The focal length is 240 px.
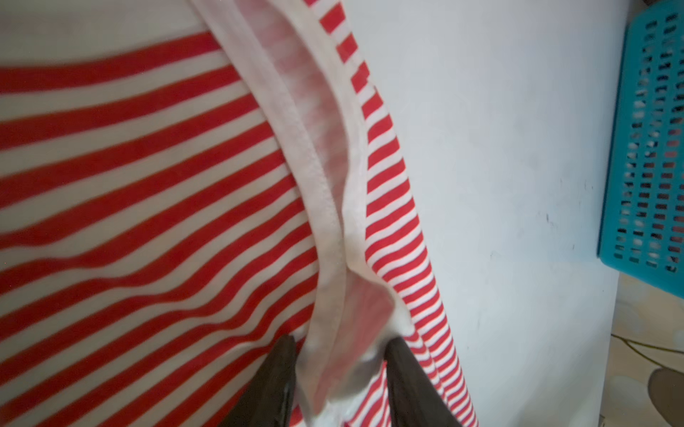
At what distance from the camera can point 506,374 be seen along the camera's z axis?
0.216 metres

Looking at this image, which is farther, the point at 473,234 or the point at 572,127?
the point at 572,127

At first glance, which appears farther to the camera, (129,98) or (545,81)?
(545,81)

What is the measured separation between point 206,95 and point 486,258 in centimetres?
18.9

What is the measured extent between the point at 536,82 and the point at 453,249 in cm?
14.4

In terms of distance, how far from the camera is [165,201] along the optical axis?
2.69 inches

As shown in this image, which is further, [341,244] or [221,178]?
[341,244]

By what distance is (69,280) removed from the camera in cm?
6.0

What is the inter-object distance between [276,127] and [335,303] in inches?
2.59

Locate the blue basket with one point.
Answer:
(647, 148)

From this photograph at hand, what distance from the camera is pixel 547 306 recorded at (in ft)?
0.824

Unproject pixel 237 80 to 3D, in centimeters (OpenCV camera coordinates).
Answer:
(-3.2, -3.9, 7.4)

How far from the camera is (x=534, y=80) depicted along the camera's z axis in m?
0.182

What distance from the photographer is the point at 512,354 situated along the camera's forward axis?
21.8 cm

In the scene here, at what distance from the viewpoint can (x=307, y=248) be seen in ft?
0.304

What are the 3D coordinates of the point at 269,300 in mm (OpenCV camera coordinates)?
(-26, 30, 88)

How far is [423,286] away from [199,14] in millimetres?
142

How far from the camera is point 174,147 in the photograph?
6.8cm
